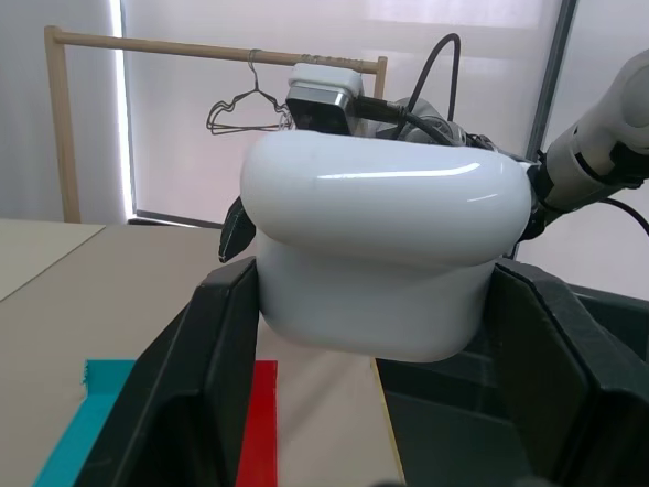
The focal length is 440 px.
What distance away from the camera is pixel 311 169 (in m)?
0.079

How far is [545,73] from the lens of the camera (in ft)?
3.835

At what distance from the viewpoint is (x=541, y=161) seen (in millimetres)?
364

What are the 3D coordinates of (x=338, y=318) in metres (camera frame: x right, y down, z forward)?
(0.003, 0.016, 0.094)

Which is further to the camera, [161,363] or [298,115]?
[298,115]

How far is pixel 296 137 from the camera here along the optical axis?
8.5 cm

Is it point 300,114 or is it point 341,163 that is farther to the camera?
point 300,114

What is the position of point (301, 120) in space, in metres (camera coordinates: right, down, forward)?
(-0.014, -0.076, 0.268)

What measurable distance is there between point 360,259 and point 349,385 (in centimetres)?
29.0

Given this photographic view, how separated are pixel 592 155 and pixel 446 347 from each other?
284 millimetres

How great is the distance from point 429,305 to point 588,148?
0.287 meters

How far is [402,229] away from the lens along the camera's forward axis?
77 millimetres

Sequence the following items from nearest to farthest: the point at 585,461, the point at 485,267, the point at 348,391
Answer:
the point at 585,461 < the point at 485,267 < the point at 348,391

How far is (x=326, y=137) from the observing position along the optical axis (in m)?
0.086

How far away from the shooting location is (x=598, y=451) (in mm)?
64

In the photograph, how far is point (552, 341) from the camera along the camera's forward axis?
6.8 centimetres

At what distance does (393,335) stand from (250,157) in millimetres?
48

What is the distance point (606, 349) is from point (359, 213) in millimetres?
44

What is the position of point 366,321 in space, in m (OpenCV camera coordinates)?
(0.009, 0.017, 0.094)

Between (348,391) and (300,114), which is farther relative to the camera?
(348,391)

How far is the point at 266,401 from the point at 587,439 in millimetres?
290

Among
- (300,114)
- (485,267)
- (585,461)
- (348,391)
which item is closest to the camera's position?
(585,461)

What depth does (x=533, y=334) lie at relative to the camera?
0.074 meters
